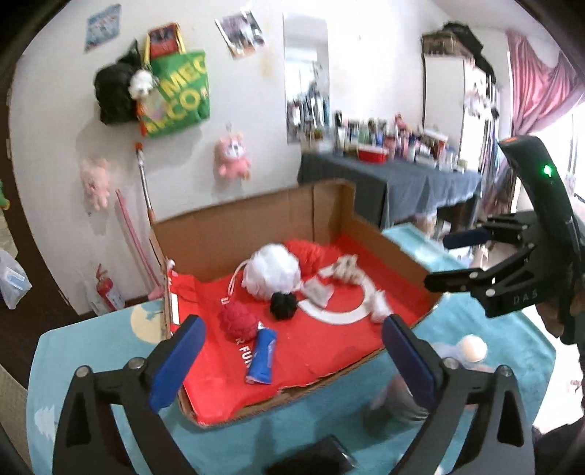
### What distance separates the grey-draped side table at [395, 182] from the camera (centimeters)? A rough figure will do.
79

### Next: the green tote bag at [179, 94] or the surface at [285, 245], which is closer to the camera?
surface at [285, 245]

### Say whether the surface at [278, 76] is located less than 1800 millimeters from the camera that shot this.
yes

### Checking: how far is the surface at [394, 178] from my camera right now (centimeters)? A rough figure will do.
83

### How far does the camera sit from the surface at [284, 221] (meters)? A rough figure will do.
0.41

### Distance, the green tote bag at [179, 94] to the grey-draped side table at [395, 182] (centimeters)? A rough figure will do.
96

